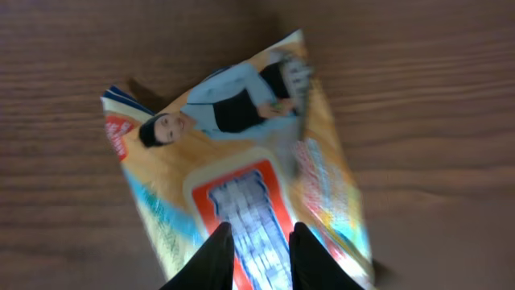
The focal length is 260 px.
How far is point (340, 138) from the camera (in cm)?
19.5
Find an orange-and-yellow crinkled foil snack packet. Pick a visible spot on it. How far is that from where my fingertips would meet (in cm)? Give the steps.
Where the fingertips would meet: pixel (257, 238), depth ≈ 9.5 cm
Orange-and-yellow crinkled foil snack packet: pixel (249, 170), depth ≈ 14.1 cm
Forward = object depth - fingertip depth = 14.1 - 9.5 = 4.6 cm
Right of the fingertips ≈ -0.4 cm
Down from the fingertips ≈ -2.0 cm
Straight-line distance = sqrt(forward^2 + right^2 + down^2) = sqrt(4.6^2 + (-0.4)^2 + (-2.0)^2) = 5.0 cm
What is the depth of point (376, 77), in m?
0.201
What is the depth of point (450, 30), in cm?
21.0
